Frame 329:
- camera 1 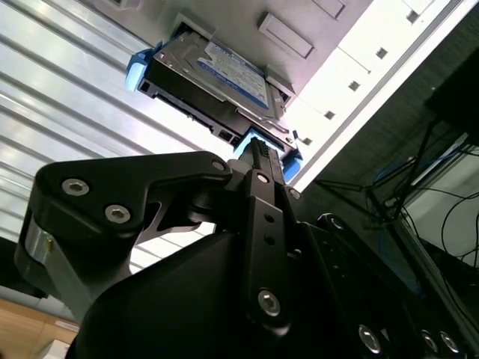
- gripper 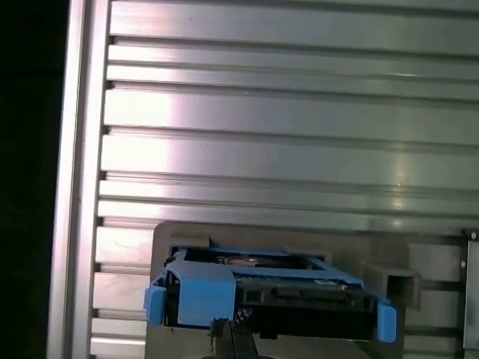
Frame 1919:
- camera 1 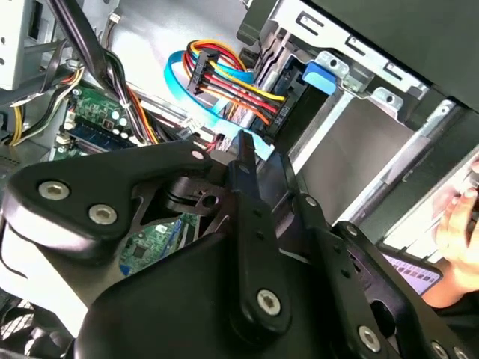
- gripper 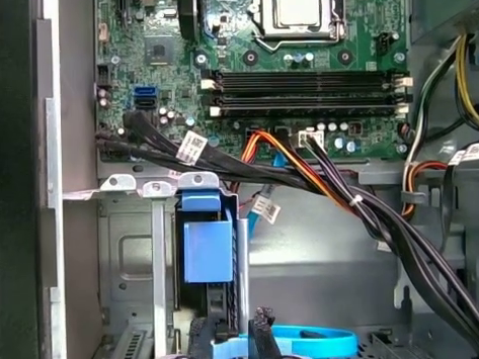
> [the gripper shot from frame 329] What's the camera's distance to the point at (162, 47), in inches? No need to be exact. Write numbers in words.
fourteen inches
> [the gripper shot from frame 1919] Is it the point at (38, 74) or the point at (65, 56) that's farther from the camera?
the point at (65, 56)
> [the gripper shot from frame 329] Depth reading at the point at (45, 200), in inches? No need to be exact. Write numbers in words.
forty-three inches
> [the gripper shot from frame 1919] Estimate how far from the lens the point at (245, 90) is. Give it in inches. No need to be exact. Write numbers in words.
twelve inches
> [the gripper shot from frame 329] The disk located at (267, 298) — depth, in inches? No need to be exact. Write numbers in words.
eight inches
